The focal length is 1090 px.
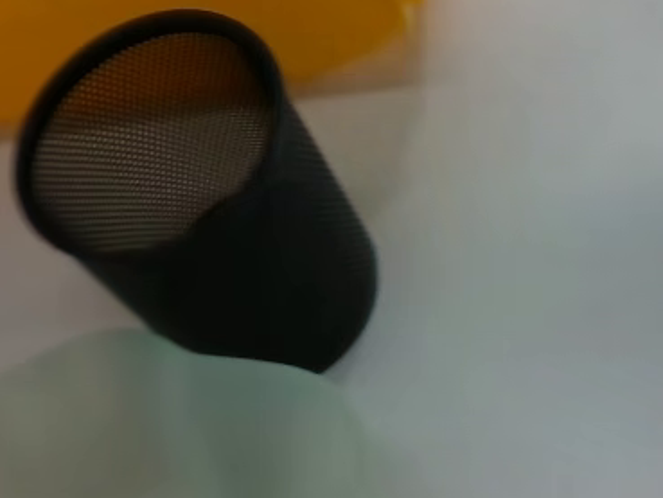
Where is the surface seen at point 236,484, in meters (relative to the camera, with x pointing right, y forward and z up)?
(-0.029, 0.335, -0.072)

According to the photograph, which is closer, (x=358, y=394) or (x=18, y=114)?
(x=358, y=394)

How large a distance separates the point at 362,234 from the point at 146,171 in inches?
2.96

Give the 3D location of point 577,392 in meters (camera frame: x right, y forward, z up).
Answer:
(0.075, 0.340, -0.044)

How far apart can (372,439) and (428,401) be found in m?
0.022

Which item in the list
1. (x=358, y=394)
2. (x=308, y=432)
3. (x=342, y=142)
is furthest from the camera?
(x=342, y=142)

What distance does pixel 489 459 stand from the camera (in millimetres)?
339

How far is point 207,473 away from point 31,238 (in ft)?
0.478

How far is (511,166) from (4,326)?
200mm

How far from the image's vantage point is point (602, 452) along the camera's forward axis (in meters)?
0.329

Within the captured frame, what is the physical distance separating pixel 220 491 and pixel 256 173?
111 millimetres

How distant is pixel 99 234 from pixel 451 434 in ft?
0.416

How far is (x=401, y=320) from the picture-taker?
369 mm

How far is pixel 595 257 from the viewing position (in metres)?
0.358

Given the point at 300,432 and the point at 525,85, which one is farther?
the point at 525,85

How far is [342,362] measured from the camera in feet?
1.211

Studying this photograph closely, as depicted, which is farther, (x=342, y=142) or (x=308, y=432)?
(x=342, y=142)

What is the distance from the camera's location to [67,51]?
411 millimetres

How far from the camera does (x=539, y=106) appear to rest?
0.390 m

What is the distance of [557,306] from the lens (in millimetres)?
354

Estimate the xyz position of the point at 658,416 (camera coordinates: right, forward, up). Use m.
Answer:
(0.096, 0.329, -0.049)

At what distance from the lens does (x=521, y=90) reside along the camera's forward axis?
39.6 cm

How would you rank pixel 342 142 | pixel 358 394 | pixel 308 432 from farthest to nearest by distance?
pixel 342 142
pixel 358 394
pixel 308 432
